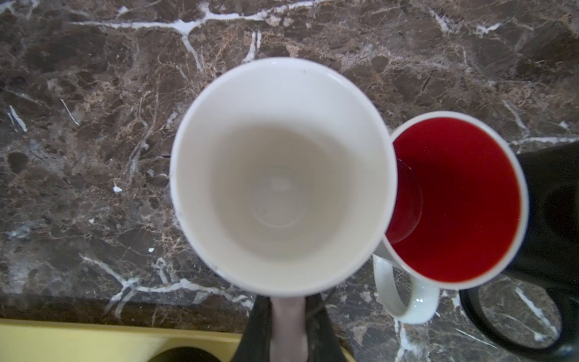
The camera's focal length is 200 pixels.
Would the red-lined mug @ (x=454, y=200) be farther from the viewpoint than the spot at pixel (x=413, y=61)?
No

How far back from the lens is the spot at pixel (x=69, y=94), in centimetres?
17.9

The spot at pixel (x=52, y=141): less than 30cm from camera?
Yes

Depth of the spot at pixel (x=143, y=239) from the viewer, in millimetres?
170

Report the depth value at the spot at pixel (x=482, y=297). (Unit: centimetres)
18.1

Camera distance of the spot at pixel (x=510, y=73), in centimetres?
20.4

